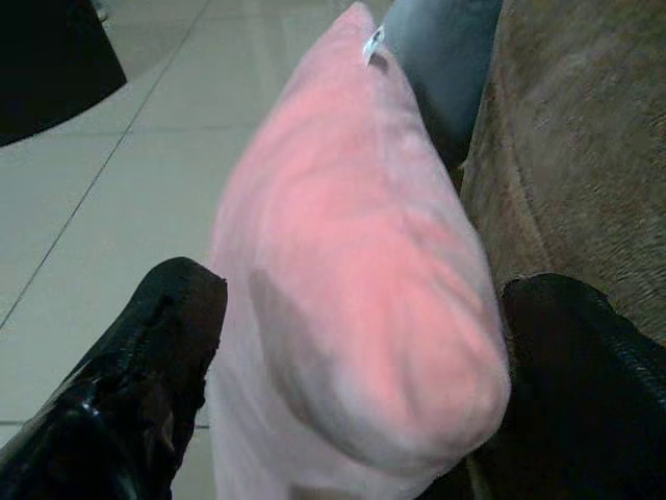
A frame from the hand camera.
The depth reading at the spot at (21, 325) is 0.588 m.
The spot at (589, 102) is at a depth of 0.122 m.
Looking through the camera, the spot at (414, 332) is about 0.083 m away.
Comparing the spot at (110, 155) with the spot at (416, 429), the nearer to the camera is the spot at (416, 429).
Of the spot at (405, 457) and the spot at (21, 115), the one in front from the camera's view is the spot at (405, 457).
